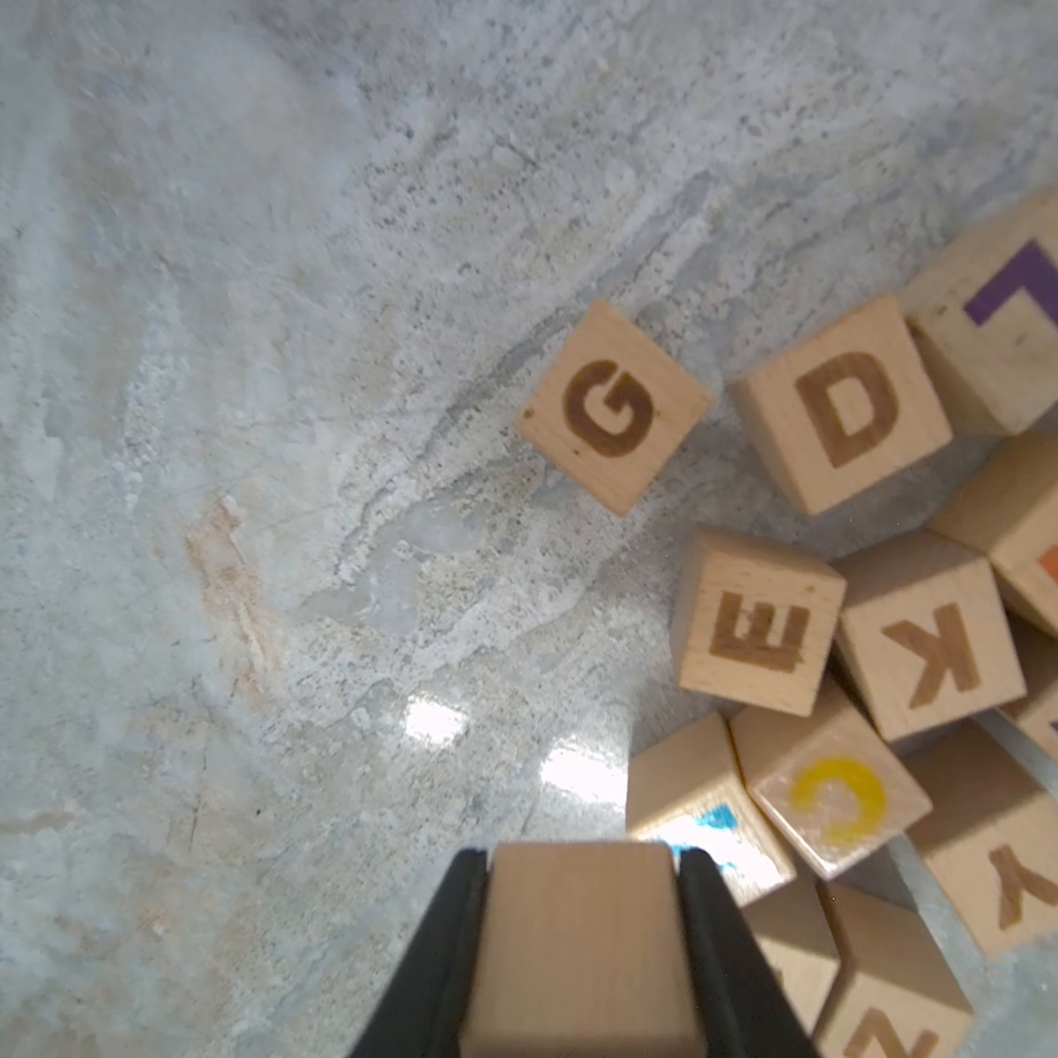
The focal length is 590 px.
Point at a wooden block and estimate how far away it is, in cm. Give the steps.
Location: (615, 406)
Edges: (561, 469), (659, 348)
Apparent size = sqrt((659 - 561)^2 + (469 - 348)^2) = 156 px
Real size ≈ 3.0 cm
Distance = focal length * real size / apparent size = 590 * 3.0 / 156 = 11.3 cm
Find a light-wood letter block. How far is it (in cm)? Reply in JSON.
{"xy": [1027, 302], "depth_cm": 10.7}
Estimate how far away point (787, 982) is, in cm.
14.1
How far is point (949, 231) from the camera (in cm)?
13.2
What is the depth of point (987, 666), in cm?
12.2
